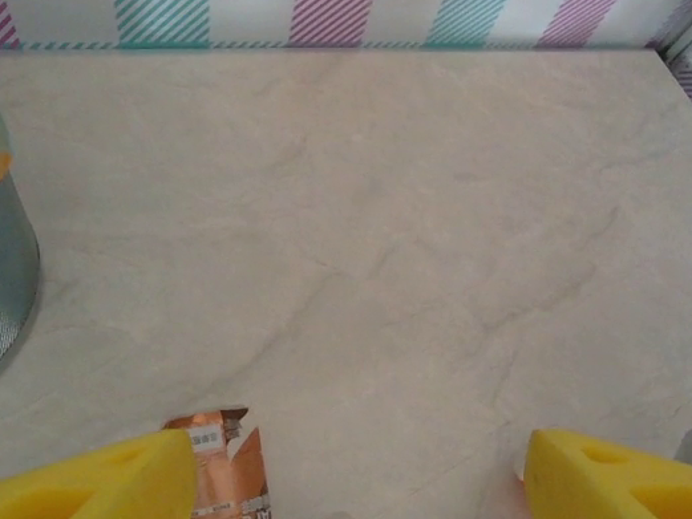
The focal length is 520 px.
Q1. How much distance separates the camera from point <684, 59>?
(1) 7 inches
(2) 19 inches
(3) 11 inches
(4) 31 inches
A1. 4

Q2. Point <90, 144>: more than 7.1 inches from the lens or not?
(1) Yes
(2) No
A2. 1

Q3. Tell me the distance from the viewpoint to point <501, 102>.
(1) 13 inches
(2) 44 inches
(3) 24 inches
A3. 3

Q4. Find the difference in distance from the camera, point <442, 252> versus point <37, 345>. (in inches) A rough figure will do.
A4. 5 inches

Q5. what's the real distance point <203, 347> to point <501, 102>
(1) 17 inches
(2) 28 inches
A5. 1

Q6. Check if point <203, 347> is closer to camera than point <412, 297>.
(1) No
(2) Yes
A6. 2

